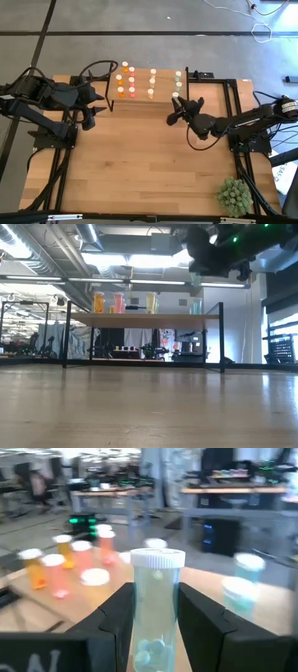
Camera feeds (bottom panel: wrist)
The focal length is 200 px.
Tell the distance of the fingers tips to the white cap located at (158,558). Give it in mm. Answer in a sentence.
The distance separating the white cap located at (158,558) from the fingertips is 25 millimeters.
